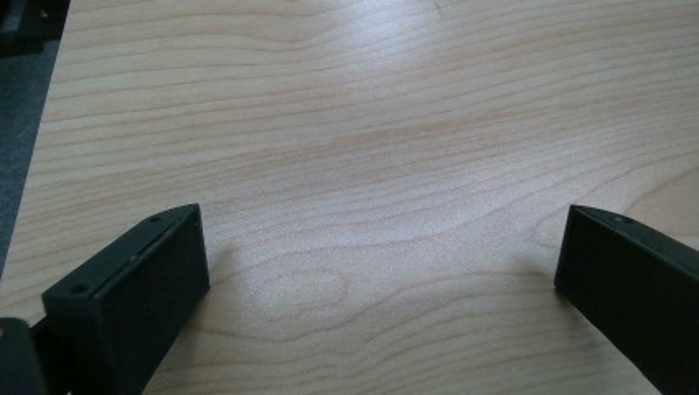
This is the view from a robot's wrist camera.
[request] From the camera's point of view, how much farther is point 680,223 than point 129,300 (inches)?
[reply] 1.9 in.
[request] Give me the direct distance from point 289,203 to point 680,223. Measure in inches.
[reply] 4.8 in.
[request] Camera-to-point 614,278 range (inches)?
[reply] 2.8 in.
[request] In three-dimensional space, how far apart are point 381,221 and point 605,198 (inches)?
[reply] 2.9 in.
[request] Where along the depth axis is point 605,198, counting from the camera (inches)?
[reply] 4.5 in.
